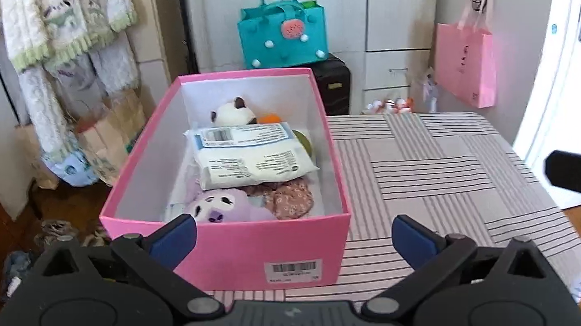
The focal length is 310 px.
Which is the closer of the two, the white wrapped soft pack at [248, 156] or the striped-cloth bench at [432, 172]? white wrapped soft pack
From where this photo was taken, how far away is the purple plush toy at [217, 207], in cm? 29.7
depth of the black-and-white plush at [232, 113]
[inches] 16.5
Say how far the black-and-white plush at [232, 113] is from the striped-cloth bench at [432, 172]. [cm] 29.8
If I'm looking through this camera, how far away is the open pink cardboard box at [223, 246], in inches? 8.8
